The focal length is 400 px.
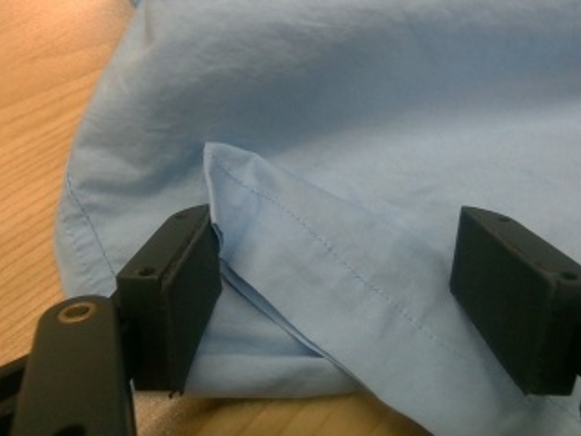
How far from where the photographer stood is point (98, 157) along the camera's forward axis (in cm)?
10.3

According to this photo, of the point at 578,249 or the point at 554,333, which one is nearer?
the point at 554,333

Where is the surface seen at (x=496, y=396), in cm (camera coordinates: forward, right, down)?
(8.3, 4.5, 3.9)

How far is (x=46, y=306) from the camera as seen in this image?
0.106m

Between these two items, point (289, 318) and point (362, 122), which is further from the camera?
point (362, 122)

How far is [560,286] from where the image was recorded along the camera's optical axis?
6.2 cm

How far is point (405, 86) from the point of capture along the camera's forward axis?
4.36 inches

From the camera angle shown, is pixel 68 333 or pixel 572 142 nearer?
pixel 68 333

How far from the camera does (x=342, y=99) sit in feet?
0.356

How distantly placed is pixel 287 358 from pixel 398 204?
1.84 inches

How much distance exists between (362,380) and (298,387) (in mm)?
14

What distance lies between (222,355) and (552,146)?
0.345 ft

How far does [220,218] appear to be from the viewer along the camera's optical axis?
0.098m

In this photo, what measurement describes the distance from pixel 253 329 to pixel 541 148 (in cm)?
9.3

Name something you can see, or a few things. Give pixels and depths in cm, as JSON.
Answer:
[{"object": "shirt", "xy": [353, 273], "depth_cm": 9.4}]

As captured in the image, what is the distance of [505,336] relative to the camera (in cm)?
7.3

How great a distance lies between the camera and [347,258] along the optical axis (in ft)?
0.311

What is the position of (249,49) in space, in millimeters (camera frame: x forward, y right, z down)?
(101, -10, -43)
